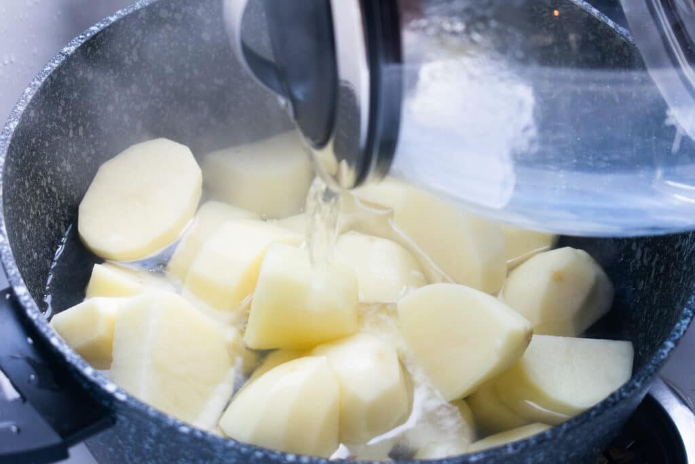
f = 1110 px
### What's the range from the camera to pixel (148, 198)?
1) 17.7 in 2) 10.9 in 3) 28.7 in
1

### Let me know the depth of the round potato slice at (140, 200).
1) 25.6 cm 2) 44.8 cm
2

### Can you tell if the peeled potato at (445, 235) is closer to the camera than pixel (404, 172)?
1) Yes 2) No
2

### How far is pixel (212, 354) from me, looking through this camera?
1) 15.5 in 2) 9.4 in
1

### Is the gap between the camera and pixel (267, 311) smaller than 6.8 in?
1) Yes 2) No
2

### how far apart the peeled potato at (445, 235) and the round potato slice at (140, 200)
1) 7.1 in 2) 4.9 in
2

